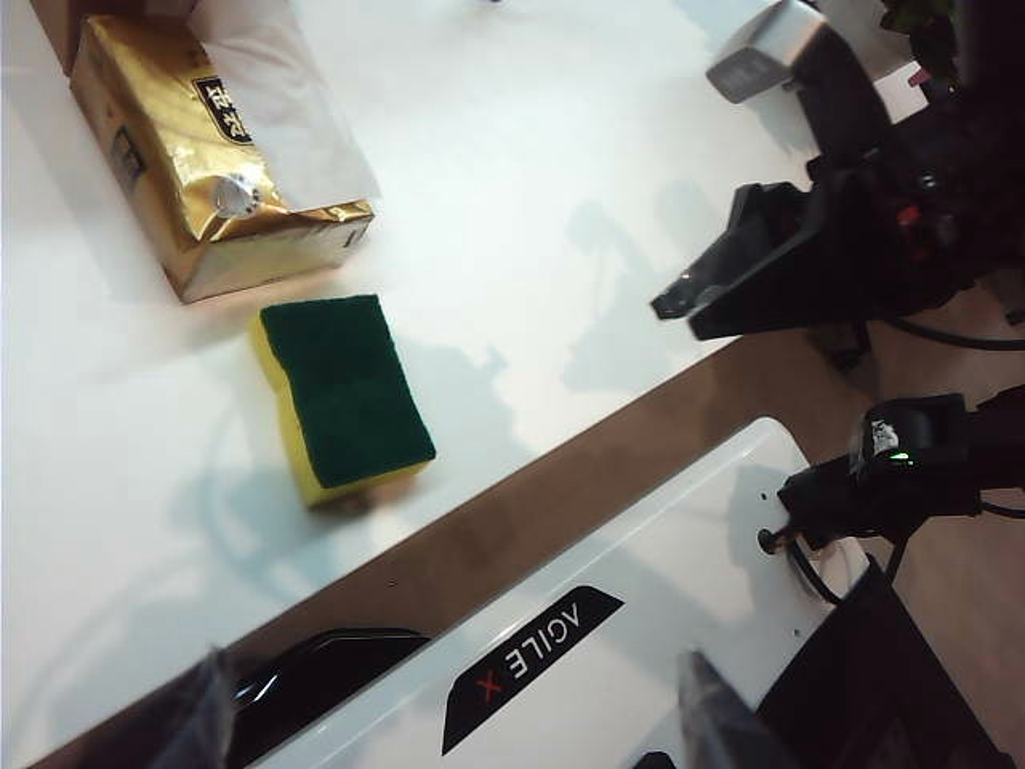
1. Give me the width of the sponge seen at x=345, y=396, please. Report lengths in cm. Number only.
7.0
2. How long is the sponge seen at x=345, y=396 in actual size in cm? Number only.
10.4
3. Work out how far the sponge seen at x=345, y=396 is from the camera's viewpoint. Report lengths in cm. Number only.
39.0
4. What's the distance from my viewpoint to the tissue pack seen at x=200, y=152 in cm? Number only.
35.8
